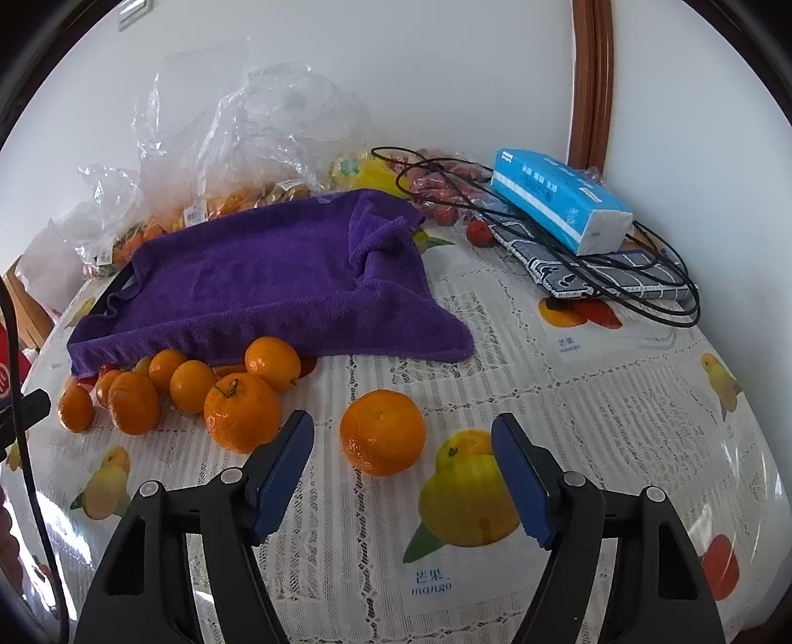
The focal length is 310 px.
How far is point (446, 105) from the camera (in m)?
0.394
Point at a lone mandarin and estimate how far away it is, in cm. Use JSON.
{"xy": [382, 431], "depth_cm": 13.0}
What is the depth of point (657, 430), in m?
0.139
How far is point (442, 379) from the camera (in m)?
0.182
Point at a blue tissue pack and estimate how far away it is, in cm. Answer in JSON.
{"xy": [560, 201], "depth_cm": 24.6}
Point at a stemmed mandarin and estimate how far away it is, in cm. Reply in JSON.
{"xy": [243, 412], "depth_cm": 13.2}
